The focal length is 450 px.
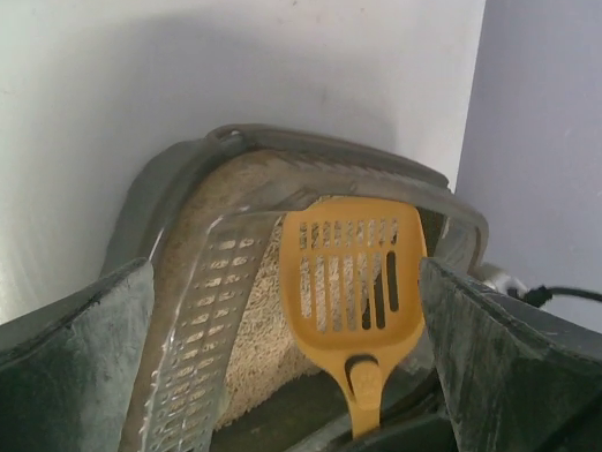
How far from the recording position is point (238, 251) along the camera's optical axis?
22.9cm

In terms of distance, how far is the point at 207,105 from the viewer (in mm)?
267

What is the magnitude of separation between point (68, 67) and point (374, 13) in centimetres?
24.9

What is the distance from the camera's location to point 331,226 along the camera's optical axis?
31.1cm

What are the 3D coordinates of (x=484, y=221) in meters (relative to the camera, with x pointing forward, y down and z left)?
(0.397, -0.004, -0.161)

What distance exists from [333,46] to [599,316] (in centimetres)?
57.6

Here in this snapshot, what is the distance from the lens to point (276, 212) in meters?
0.225

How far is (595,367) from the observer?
0.206 feet

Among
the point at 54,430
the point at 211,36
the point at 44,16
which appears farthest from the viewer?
the point at 211,36

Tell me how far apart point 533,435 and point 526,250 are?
0.694m

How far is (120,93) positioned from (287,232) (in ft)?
0.463

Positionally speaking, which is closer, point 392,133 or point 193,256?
point 193,256

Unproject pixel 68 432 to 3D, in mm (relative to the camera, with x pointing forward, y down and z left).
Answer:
(94, 44, 49)

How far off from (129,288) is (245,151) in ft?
0.348

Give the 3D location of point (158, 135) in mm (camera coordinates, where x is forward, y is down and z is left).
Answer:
(250, -51, 80)

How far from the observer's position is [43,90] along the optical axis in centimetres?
19.6

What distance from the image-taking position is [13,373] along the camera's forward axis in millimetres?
75

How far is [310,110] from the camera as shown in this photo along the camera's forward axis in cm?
34.2

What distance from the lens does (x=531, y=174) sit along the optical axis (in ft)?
2.108

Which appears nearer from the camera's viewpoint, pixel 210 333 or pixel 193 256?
pixel 193 256

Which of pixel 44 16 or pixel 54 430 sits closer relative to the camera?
pixel 54 430

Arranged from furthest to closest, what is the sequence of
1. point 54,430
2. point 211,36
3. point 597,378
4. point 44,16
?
1. point 211,36
2. point 44,16
3. point 54,430
4. point 597,378

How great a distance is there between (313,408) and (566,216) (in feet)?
1.500
